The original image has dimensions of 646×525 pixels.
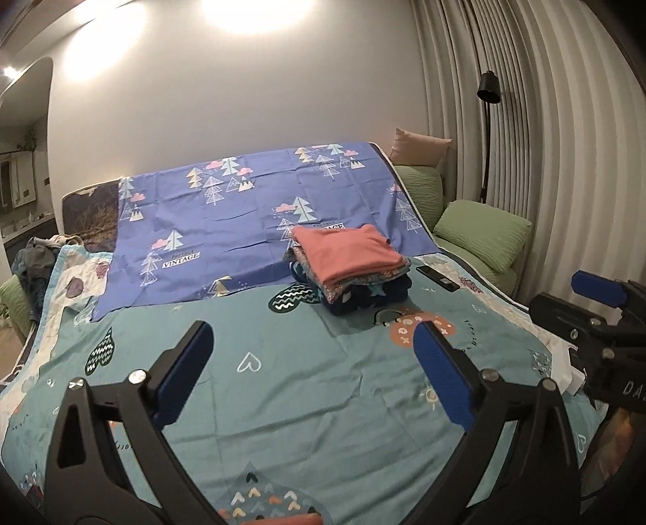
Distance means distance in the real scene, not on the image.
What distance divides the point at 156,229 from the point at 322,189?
0.788 metres

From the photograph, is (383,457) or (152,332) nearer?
(383,457)

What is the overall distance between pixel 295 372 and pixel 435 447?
0.235 metres

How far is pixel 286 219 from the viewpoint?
3.233 feet

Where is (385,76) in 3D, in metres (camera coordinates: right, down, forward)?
(0.461, -1.166, 1.233)

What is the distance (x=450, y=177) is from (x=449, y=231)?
0.450 meters

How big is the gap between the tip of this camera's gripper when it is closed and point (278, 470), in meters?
0.220

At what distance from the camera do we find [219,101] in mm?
1051

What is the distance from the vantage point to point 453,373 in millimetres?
76

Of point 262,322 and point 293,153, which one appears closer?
point 262,322

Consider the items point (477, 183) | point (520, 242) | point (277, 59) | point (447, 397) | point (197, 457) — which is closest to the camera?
point (447, 397)

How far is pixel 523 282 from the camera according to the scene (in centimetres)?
95.4

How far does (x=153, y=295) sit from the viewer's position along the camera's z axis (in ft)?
2.287

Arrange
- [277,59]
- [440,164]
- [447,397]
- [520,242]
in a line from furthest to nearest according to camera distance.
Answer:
[440,164], [277,59], [520,242], [447,397]

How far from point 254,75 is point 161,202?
2.711 ft

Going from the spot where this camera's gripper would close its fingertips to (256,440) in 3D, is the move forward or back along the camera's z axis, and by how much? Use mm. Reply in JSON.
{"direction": "forward", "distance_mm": 112}

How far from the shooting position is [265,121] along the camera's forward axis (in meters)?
1.168

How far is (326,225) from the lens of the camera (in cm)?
100.5

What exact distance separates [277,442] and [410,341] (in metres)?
0.277

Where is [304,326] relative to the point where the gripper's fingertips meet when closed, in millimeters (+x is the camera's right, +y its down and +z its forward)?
(-17, 94, 335)

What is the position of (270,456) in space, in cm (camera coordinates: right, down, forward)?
(-5.1, 23.2, 22.1)

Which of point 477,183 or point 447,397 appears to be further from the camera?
point 477,183

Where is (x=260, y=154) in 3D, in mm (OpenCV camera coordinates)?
(-276, -534, 1189)

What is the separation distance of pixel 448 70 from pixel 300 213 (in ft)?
4.501

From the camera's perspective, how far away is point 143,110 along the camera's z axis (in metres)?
0.924

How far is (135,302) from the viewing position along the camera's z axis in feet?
2.173

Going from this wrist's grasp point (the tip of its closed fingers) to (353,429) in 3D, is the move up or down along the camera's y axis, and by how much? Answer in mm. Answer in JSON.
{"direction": "down", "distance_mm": 179}
